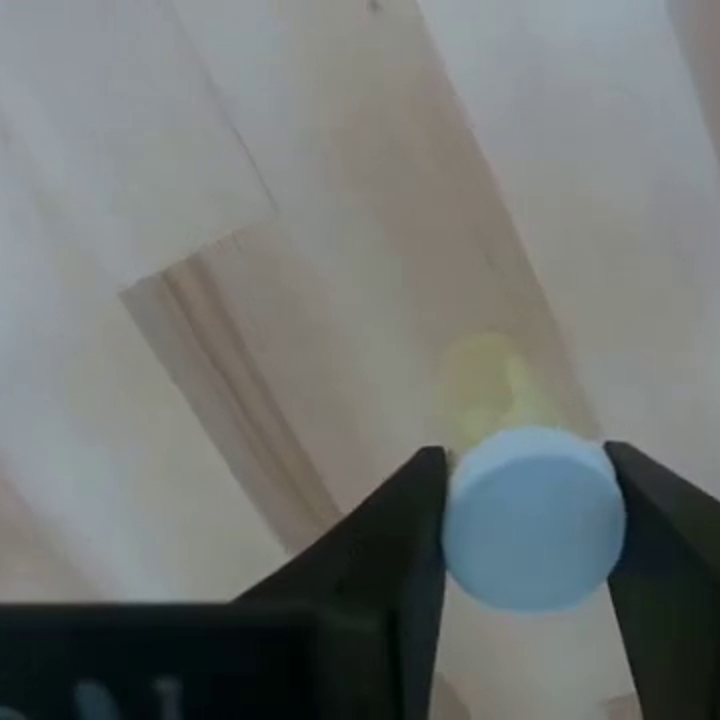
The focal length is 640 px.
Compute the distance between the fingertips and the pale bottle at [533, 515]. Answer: approximately 0.9 inches
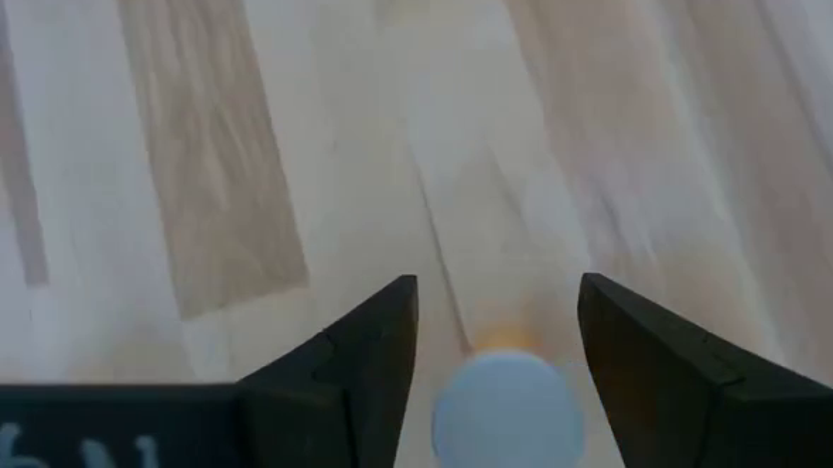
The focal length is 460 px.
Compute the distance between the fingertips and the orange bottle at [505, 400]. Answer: approximately 1.2 inches
